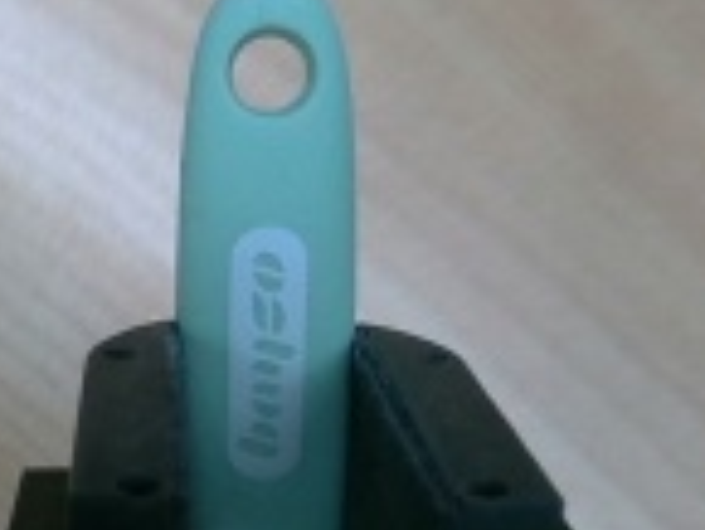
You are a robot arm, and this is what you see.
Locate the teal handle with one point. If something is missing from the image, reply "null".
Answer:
(264, 420)
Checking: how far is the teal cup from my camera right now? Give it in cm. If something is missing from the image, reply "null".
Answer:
null
